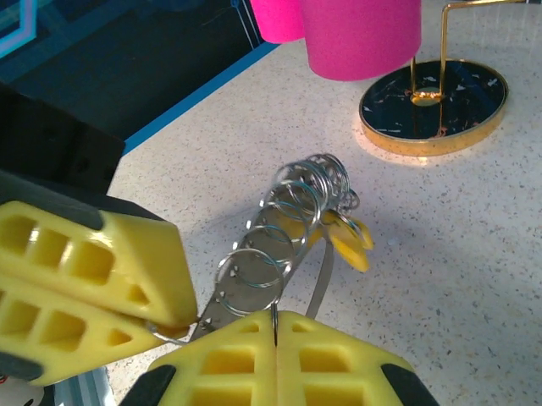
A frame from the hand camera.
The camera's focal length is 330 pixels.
**Which direction and how far sideways to align the fingertips with the yellow-tagged key near (349, 242) (cm)? No need to be exact. Number only. Count left as positive.**
-3

**Given the gripper's current pointing direction, how far ahead of the fingertips is the yellow-tagged key near (349, 242) (cm)? No need to be exact. Number only.**
5

